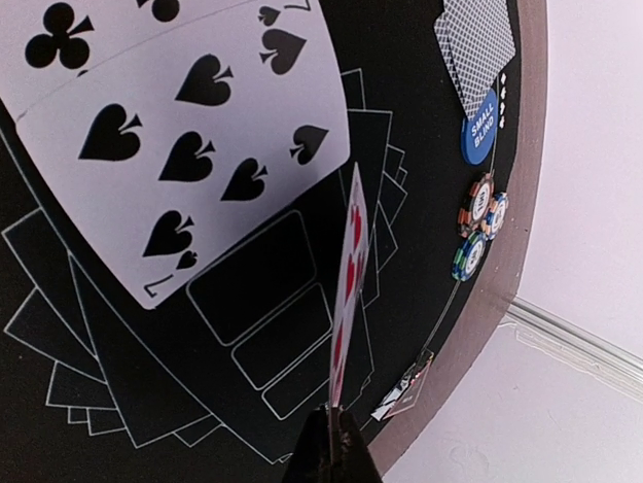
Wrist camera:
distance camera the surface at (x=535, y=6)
0.209 m
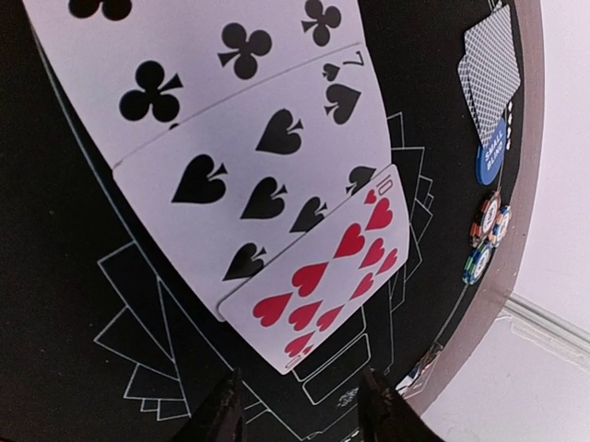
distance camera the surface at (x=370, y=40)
0.092 m
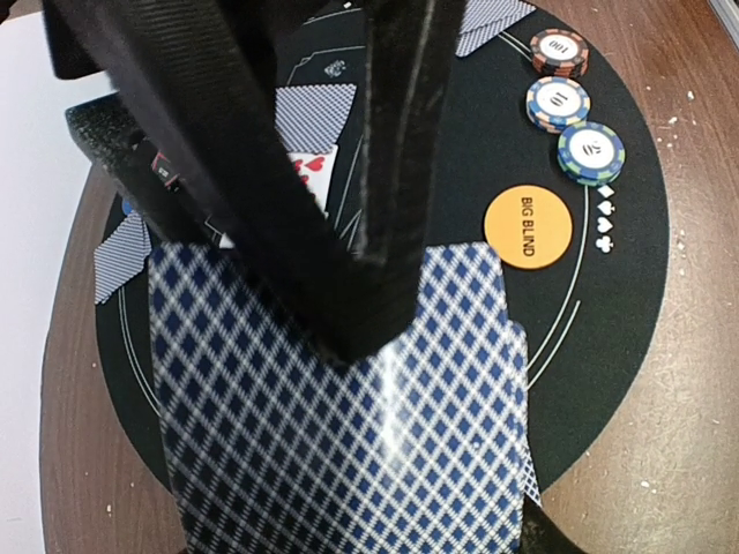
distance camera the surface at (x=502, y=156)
0.216 m
